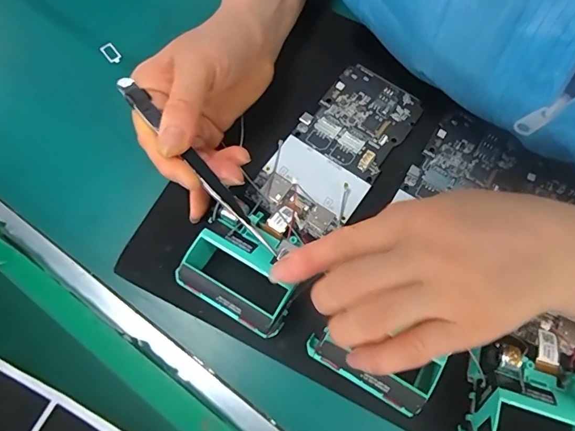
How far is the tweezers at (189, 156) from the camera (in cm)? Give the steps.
Opposite edges: (123, 77), (274, 255)
Real size across the view ≈ 13.0 cm
Size in pixels = √((274 − 123)² + (255 − 77)²) = 233 px
Focal length ≈ 420 px
Distance from the camera = focal length × real size / size in pixels = 420 × 13.0 / 233 = 23.4 cm
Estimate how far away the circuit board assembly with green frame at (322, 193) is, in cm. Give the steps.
Opposite edges: (383, 77), (230, 314)
Real size across the view ≈ 18.7 cm
Size in pixels = √((383 − 230)² + (314 − 77)²) = 282 px
Distance from the camera = focal length × real size / size in pixels = 420 × 18.7 / 282 = 27.9 cm
